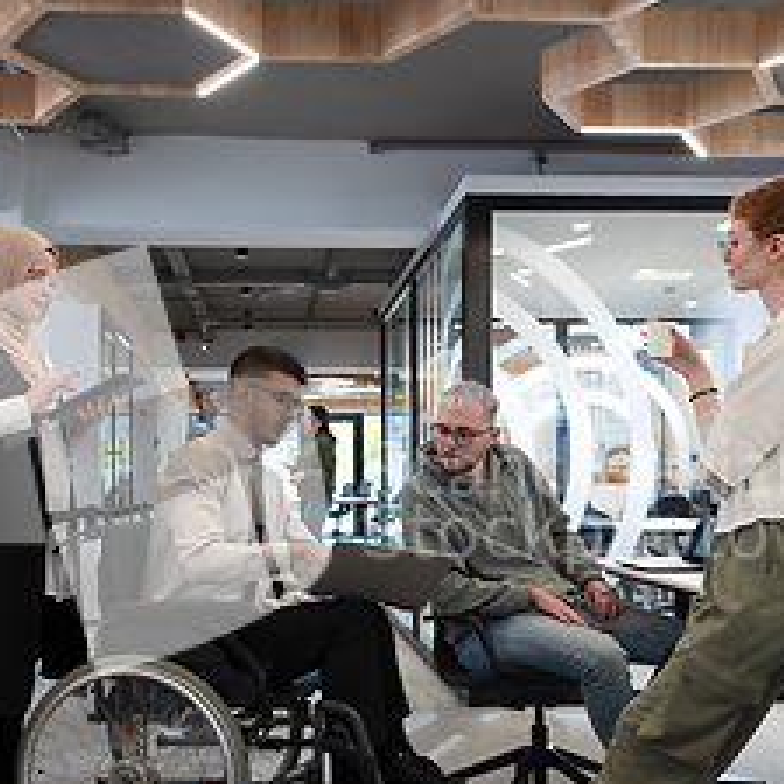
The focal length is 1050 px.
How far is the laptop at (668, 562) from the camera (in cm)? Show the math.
Edges: (630, 565), (715, 512)
Physical size ≈ 29.6 cm
Apparent size = √((715 − 630)² + (565 − 512)²) = 100 px
Depth = focal length × physical size / apparent size = 1050 × 29.6 / 100 = 310.8 cm
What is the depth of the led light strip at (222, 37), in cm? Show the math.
Edges: (185, 9), (258, 59)
Physical size ≈ 26.2 cm
Apparent size = √((258 − 185)² + (59 − 9)²) = 88 px
Depth = focal length × physical size / apparent size = 1050 × 26.2 / 88 = 312.6 cm
